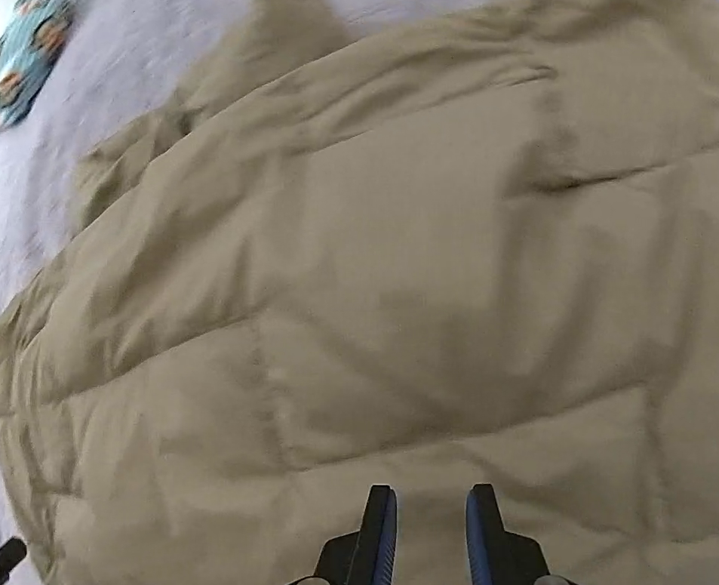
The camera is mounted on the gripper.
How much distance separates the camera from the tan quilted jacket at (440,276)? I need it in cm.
15.1
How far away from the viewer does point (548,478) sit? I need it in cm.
13.3
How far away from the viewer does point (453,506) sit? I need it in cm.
14.1
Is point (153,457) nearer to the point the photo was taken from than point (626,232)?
no
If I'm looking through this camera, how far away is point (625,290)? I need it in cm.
13.1
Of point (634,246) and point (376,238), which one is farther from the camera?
point (376,238)
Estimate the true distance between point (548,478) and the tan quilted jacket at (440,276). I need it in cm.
7.6
